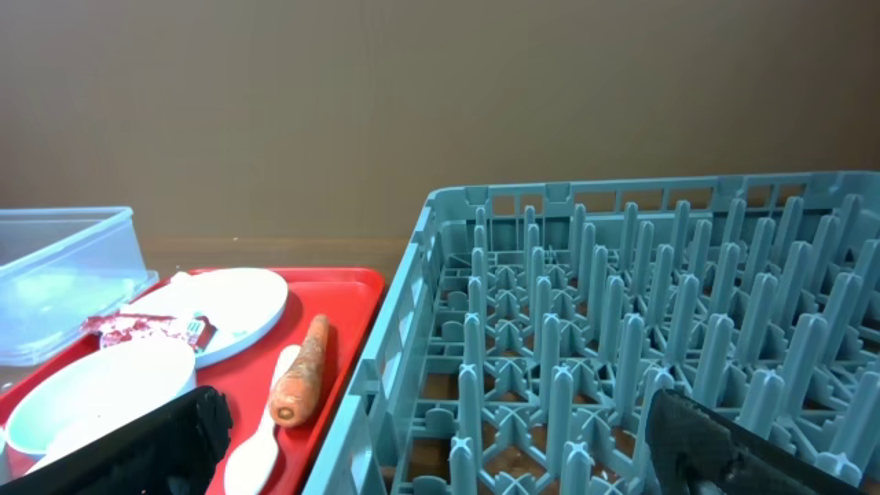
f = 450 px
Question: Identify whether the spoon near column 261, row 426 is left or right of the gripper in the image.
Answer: Left.

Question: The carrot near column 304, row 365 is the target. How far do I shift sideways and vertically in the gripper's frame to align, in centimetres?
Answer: 10.8 cm left; 16.7 cm down.

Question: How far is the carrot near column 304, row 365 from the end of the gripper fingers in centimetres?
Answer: ~29.5 cm.

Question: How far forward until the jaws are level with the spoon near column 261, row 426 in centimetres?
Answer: ~17.7 cm.

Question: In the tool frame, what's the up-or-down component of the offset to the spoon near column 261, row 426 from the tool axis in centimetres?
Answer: 19.4 cm down.

